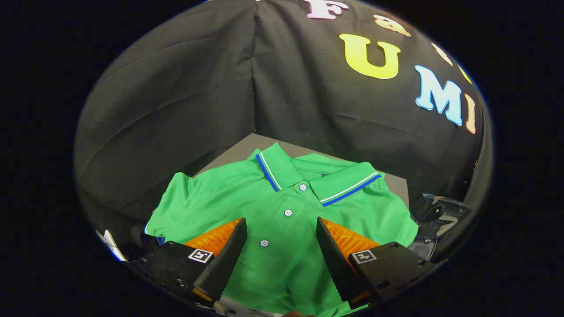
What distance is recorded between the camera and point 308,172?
0.785 ft

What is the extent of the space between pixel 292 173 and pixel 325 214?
3.39 inches

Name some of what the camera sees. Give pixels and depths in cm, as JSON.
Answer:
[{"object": "green polo shirt", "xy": [282, 220], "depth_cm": 17.0}]

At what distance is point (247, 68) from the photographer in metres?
0.575

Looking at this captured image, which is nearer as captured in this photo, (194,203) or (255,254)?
(255,254)

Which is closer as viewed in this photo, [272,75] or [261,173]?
[261,173]

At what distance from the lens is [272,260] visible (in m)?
0.123

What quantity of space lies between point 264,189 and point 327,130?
0.656 m

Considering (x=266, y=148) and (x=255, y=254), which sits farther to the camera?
(x=266, y=148)

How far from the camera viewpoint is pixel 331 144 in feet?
2.603

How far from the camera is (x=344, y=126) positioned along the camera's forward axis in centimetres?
69.5

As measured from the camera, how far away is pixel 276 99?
707mm

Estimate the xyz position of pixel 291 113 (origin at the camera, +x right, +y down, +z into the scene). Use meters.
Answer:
(0.028, -0.324, 0.756)

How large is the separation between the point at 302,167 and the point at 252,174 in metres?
0.086

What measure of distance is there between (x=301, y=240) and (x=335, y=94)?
0.723 m

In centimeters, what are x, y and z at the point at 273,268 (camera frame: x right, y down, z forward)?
(-1.3, 12.7, 11.4)

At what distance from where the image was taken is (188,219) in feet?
0.509

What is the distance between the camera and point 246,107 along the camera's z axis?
70.9 centimetres
